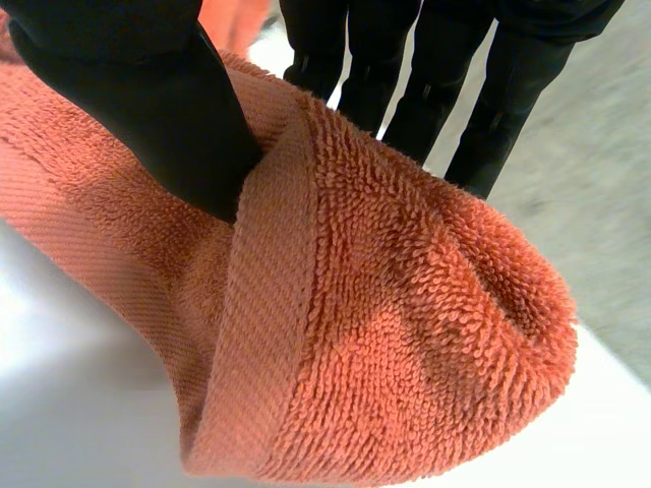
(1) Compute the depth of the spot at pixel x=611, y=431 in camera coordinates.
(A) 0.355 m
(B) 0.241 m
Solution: (A)
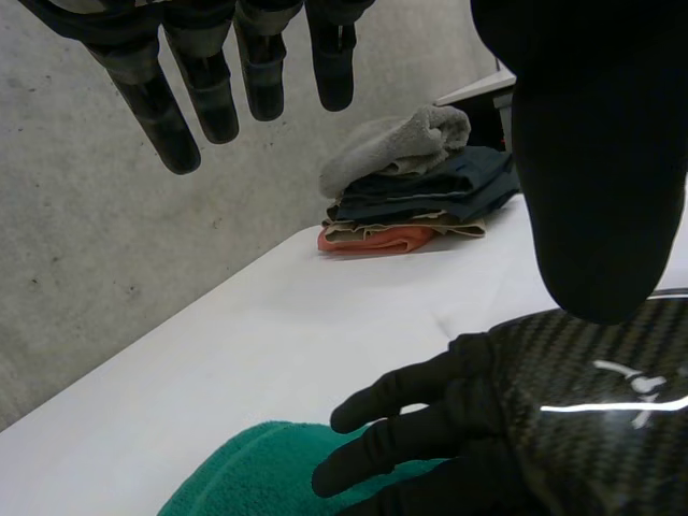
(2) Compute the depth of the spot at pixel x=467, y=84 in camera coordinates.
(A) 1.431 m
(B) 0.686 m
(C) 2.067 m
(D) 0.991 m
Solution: (C)
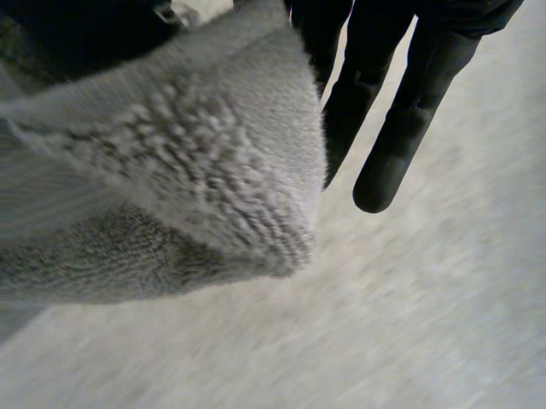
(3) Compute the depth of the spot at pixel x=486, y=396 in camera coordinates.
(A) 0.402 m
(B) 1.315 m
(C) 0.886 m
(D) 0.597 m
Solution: (C)
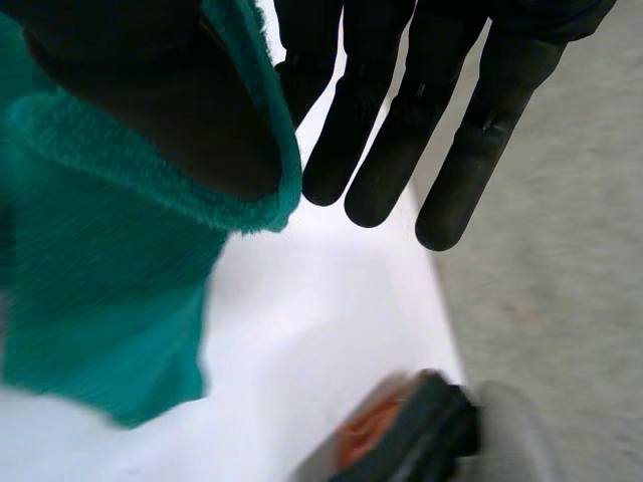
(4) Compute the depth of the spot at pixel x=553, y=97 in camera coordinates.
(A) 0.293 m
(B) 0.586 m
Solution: (B)
